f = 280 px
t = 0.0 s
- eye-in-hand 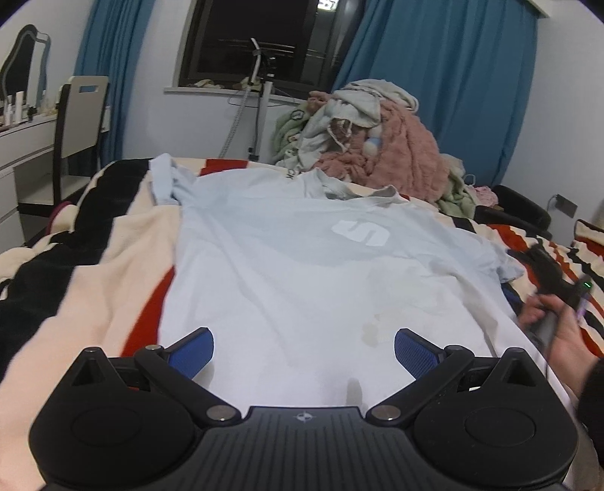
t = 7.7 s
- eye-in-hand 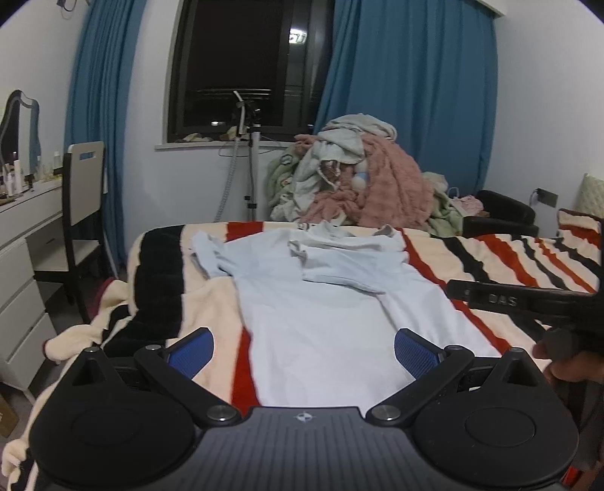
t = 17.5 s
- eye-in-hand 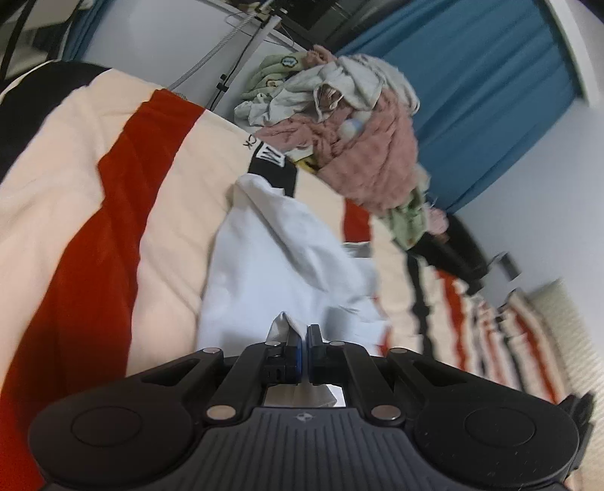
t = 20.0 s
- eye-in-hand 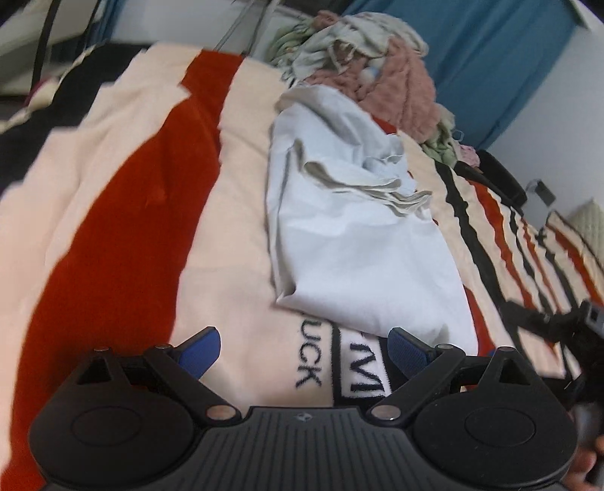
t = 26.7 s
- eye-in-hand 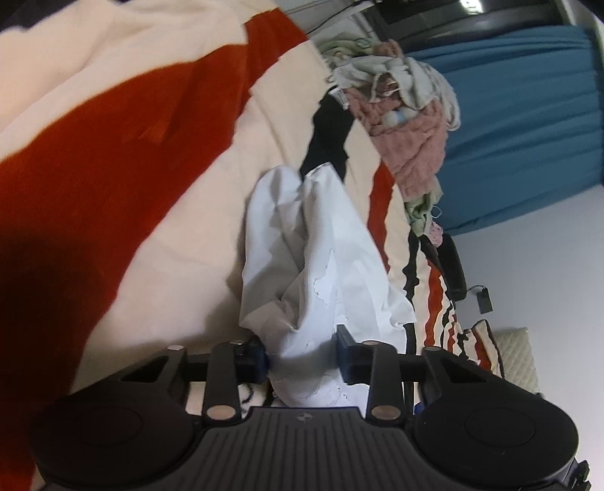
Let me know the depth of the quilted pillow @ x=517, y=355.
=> Around 118.5 cm.
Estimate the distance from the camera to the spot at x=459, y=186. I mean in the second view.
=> Around 192.8 cm.
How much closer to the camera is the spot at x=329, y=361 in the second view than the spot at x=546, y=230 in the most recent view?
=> 120.6 cm.
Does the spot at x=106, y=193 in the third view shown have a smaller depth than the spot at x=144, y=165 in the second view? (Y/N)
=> Y.
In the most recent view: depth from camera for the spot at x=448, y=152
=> Around 158.5 cm.
